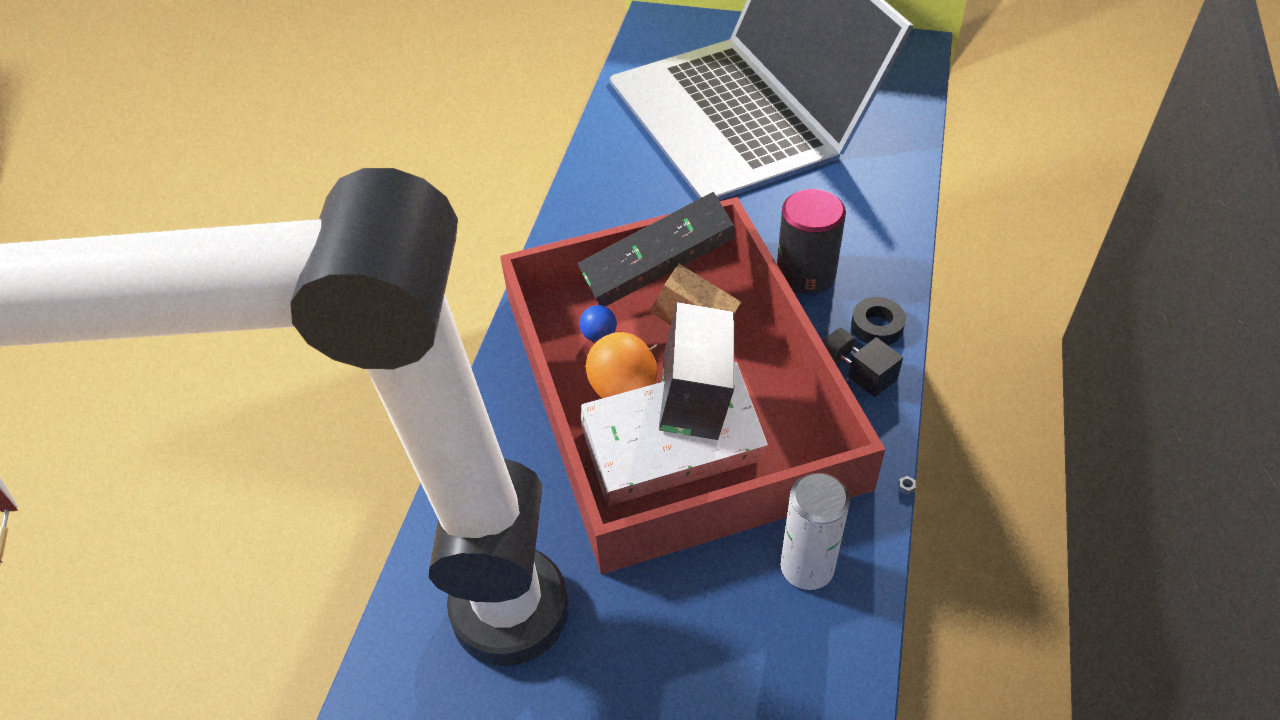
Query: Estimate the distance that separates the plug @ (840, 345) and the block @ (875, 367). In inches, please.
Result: 2.2 inches
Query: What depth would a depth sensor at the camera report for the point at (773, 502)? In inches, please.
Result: 40.9 inches
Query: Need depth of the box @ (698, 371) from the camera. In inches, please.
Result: 40.0 inches
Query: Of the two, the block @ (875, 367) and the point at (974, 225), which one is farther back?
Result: the point at (974, 225)
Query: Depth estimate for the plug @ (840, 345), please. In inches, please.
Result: 46.6 inches
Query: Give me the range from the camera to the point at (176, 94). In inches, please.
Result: 107.4 inches
